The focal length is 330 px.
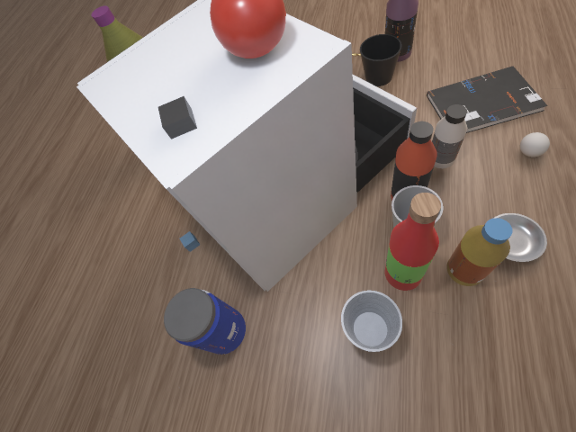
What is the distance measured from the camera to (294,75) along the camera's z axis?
33.0 centimetres

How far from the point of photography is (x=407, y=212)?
1.869 ft

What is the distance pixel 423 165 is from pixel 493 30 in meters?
0.532

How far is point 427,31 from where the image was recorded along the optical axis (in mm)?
813

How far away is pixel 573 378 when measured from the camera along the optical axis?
1.455 ft

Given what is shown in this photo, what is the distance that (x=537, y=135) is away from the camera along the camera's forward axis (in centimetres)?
57.5

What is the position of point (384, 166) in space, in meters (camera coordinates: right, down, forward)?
(0.187, -0.097, 0.641)

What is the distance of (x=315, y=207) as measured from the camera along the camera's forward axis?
508 millimetres

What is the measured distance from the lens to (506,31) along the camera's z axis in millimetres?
762

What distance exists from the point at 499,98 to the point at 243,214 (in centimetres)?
59.4

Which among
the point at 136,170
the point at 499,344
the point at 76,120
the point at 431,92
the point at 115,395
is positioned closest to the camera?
the point at 499,344

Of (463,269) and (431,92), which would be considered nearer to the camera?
(463,269)

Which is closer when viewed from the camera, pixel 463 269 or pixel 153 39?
pixel 153 39

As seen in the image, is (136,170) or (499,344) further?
(136,170)

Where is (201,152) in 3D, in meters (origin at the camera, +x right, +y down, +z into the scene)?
(-0.080, -0.059, 0.306)

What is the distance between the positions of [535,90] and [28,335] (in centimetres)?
111.2

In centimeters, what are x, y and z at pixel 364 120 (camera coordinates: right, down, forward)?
(15.9, -19.8, 68.3)

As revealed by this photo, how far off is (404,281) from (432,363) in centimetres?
12.3

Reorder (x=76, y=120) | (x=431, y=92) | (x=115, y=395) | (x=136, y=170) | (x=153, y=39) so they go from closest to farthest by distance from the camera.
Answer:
1. (x=153, y=39)
2. (x=115, y=395)
3. (x=431, y=92)
4. (x=136, y=170)
5. (x=76, y=120)

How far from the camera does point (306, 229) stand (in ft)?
1.752

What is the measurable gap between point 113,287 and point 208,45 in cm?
49.8

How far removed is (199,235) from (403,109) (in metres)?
0.453

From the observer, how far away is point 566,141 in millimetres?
604
